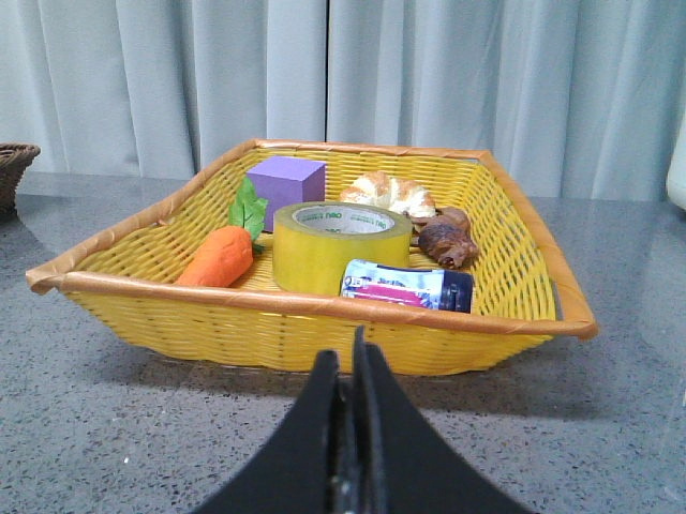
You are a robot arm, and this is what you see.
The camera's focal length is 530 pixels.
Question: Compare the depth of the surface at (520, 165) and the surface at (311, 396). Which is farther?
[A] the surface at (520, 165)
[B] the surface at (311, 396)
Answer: [A]

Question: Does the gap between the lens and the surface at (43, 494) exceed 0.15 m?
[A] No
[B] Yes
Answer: [B]

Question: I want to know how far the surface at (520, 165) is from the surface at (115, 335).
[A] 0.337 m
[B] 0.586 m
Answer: [B]

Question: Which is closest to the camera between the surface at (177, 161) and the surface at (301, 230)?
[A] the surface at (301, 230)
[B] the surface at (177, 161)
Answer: [A]

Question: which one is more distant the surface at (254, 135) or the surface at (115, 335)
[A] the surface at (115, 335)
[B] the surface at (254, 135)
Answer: [B]

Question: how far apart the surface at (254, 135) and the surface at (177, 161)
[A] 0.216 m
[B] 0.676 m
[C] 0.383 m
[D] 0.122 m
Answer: [D]

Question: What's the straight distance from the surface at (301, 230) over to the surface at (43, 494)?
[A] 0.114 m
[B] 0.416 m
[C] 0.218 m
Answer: [C]

